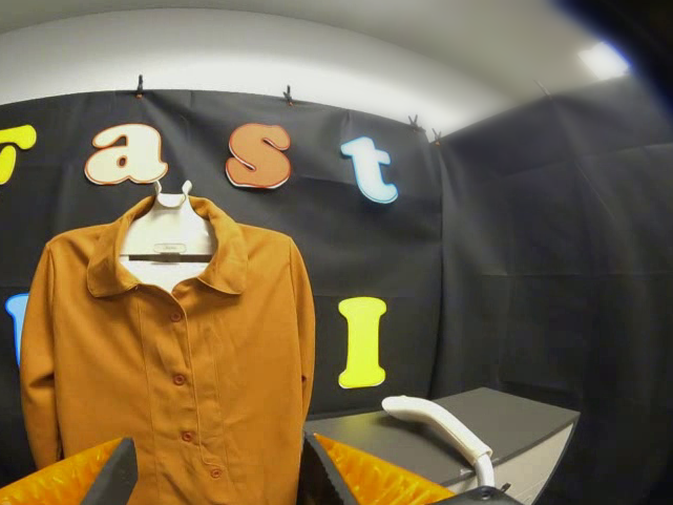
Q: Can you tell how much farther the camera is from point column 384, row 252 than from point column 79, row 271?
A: 0.835 m.
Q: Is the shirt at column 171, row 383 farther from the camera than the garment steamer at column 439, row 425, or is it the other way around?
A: The garment steamer.
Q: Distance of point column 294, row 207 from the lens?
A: 1.050 m.
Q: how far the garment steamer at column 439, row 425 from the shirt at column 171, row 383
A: 0.441 m.
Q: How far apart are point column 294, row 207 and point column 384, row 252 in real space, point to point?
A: 0.364 m.
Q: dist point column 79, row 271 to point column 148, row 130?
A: 0.680 m.
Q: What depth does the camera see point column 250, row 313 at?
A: 0.464 m.
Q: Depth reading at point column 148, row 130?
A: 0.842 m.
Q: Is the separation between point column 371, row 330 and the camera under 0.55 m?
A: No.
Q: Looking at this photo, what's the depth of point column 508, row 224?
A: 1.210 m.
